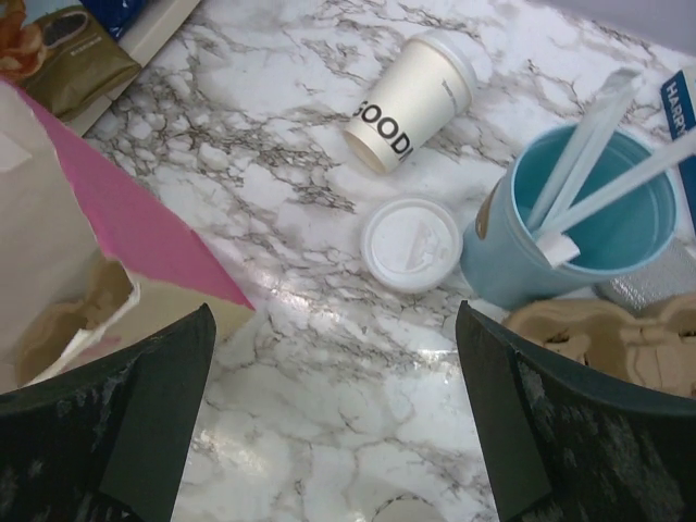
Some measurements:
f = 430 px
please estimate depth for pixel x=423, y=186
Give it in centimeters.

Approximately 44.2 centimeters

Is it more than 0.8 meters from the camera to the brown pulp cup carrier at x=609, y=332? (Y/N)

N

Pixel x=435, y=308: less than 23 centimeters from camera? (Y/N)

N

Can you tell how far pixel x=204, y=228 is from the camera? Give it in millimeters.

Approximately 439 millimeters

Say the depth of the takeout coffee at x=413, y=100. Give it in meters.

Approximately 0.385 meters

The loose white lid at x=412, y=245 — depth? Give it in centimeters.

Approximately 40.3 centimeters

